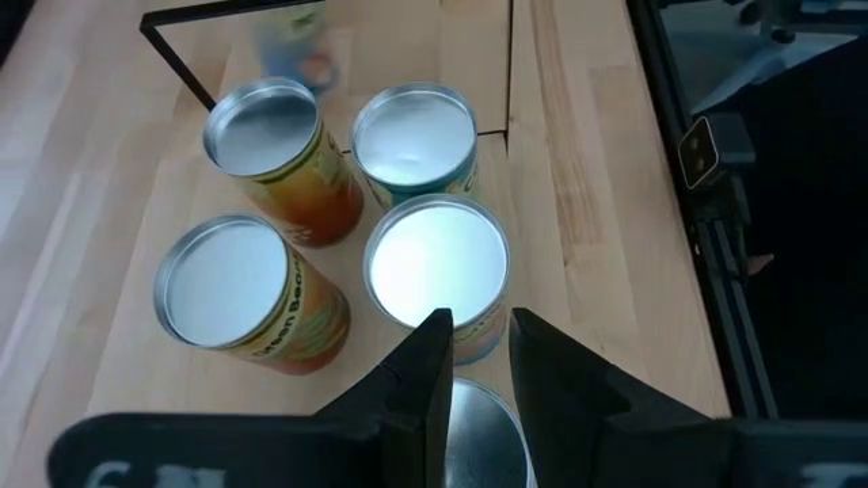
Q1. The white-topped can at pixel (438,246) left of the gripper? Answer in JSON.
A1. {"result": true}

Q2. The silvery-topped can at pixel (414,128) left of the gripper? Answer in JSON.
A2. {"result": true}

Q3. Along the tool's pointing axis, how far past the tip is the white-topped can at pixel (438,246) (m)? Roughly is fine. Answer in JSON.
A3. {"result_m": 0.10}

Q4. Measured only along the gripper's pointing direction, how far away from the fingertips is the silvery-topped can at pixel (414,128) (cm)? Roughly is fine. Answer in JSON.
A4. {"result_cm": 15}

